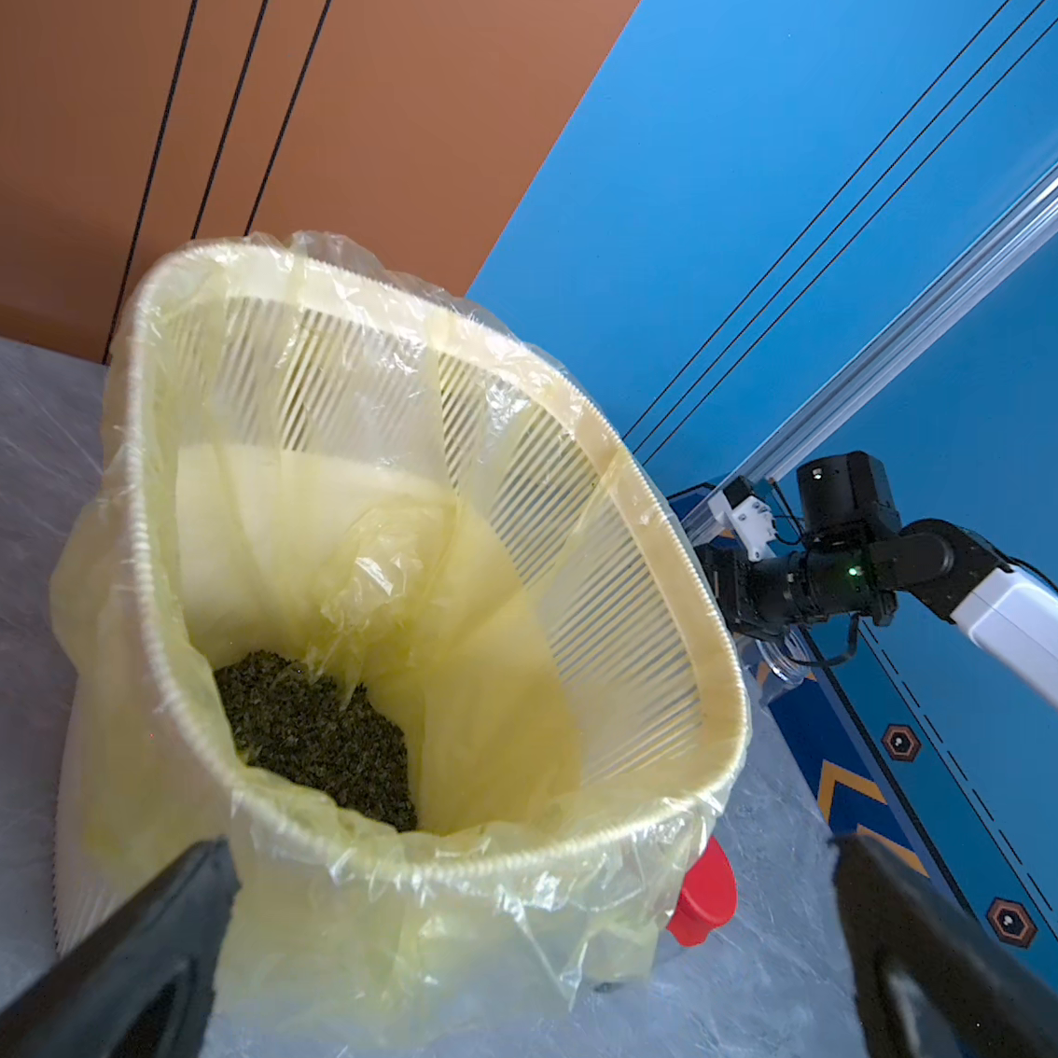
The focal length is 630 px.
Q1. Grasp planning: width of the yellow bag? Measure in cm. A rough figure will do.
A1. 23

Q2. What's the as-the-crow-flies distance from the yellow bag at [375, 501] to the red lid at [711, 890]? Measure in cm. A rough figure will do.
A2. 32

